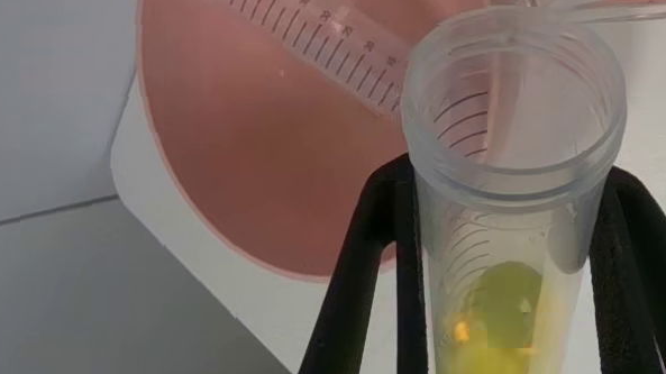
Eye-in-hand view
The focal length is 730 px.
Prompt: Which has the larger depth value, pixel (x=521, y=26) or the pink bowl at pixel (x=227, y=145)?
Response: pink bowl at pixel (x=227, y=145)

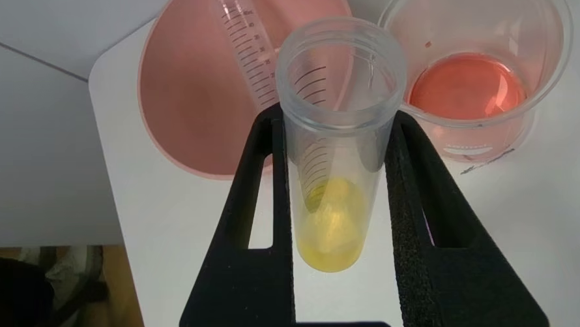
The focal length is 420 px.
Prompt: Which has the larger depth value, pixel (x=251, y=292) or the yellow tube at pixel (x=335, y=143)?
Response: yellow tube at pixel (x=335, y=143)

